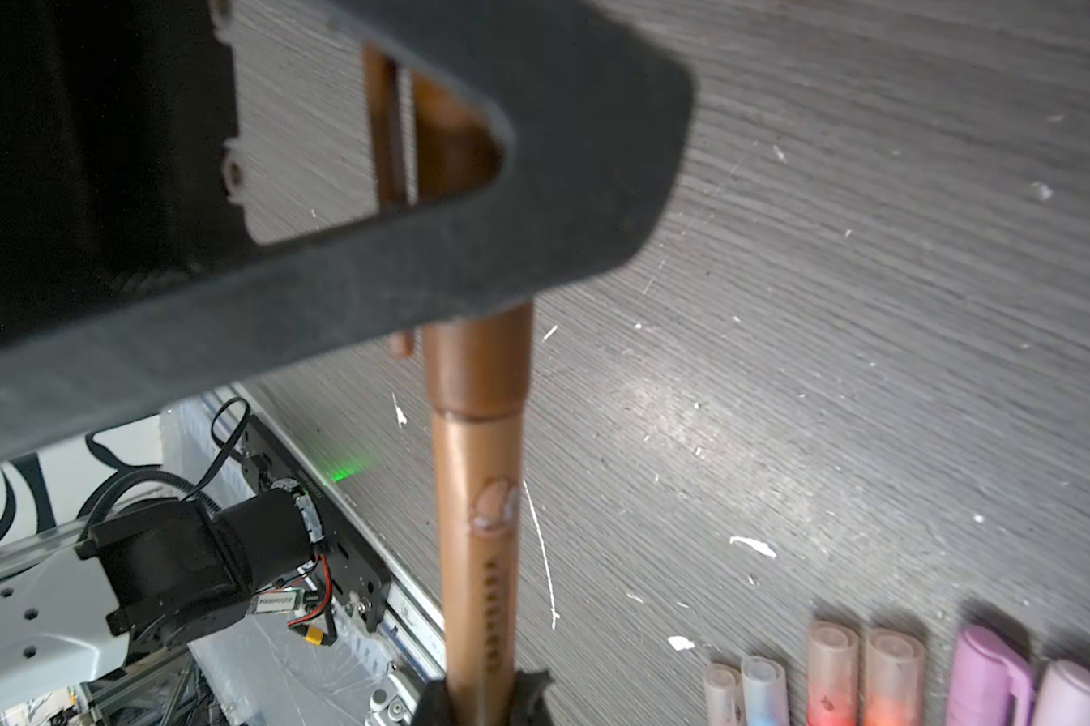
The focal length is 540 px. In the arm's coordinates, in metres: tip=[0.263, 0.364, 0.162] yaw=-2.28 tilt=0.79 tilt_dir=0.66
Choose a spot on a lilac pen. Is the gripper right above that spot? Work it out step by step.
Lilac pen: pixel (989, 674)
Going straight down, the gripper lands at: (764, 446)
Gap right in the image ≈ 0.069 m
Gap up in the image ≈ -0.041 m
Image right, in the arm's axes = (cos(yaw), sin(yaw)) = (cos(-2.28), sin(-2.28)) = (-0.651, -0.759)
Image up, in the arm's axes = (-sin(yaw), cos(yaw)) = (0.759, -0.651)
Move = gap right * image right + gap up * image up = 0.069 * (-0.651, -0.759) + (-0.041) * (0.759, -0.651) = (-0.076, -0.026) m
New position = tip + move = (0.263, 0.364) + (-0.076, -0.026) = (0.187, 0.338) m
Distance to move = sqrt((-0.076)^2 + (-0.026)^2) = 0.080 m
Lined up (within 0.02 m)? 0.080 >= 0.02, so no
